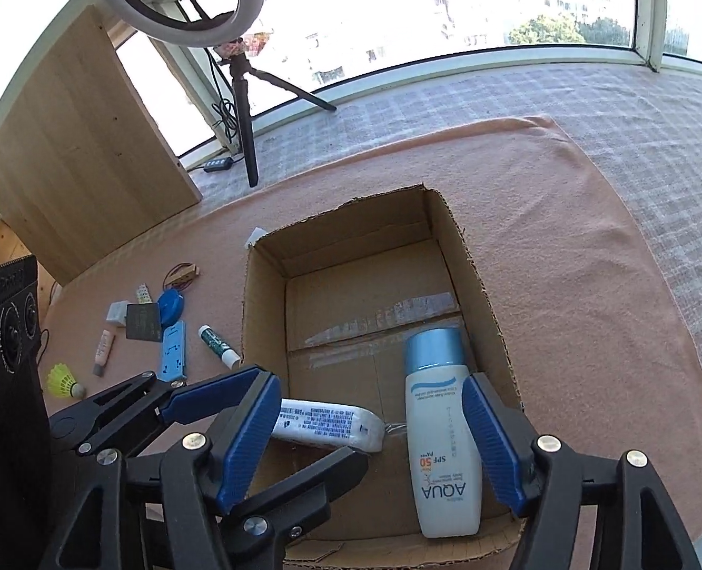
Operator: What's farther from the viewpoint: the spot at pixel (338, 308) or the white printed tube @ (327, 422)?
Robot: the spot at pixel (338, 308)
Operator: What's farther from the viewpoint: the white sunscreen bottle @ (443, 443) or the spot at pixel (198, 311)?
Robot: the spot at pixel (198, 311)
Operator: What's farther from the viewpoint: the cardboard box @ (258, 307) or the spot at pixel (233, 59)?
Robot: the spot at pixel (233, 59)
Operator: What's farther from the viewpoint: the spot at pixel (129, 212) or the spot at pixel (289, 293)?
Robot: the spot at pixel (129, 212)
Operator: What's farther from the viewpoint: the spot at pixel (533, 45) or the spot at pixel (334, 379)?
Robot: the spot at pixel (533, 45)
